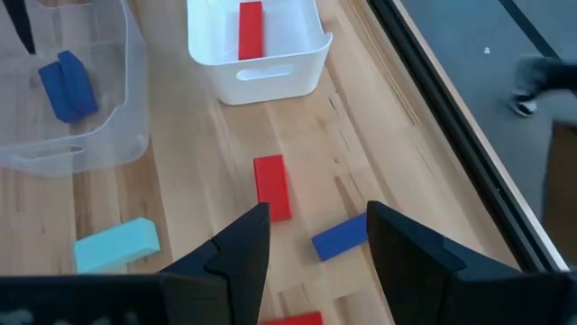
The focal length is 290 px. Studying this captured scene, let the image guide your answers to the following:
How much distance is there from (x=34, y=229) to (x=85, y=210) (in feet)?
0.162

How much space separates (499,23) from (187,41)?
1849mm

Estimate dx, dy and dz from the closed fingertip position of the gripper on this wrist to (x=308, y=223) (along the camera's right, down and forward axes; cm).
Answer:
(0.4, 4.2, 18.9)

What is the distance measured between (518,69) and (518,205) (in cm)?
158.4

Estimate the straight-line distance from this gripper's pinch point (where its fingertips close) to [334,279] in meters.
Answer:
0.196

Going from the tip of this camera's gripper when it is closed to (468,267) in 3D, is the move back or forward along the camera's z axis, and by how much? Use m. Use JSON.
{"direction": "back", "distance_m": 0.050}

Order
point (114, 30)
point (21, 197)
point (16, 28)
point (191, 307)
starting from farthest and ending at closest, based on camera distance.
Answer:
point (114, 30), point (21, 197), point (16, 28), point (191, 307)

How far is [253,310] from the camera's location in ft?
0.268

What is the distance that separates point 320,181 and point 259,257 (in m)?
0.233

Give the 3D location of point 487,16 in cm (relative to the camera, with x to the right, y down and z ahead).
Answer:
(106.9, -81.6, 160.5)

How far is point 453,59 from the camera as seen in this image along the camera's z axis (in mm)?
1490

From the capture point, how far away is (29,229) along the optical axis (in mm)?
290

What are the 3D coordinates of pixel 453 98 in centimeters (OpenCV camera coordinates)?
(18.7, -7.6, 34.1)

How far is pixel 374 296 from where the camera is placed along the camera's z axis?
0.275 metres

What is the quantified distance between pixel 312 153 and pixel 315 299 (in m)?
0.148

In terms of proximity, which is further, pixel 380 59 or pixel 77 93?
pixel 380 59

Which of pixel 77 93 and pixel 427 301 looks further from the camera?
pixel 77 93

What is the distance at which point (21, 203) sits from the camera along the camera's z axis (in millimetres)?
300

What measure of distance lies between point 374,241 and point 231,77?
0.240 metres

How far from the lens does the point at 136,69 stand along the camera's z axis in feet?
1.055

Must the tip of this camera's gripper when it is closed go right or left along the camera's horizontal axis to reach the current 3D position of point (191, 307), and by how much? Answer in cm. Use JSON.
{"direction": "left", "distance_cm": 2.6}

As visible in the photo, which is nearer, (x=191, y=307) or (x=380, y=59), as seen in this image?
(x=191, y=307)

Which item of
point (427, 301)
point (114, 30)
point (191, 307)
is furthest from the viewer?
point (114, 30)

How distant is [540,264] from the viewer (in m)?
0.272

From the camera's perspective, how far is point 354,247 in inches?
11.45

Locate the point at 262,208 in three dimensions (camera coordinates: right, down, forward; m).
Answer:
(-0.011, 0.015, 0.100)

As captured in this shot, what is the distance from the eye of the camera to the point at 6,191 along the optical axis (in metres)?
0.304
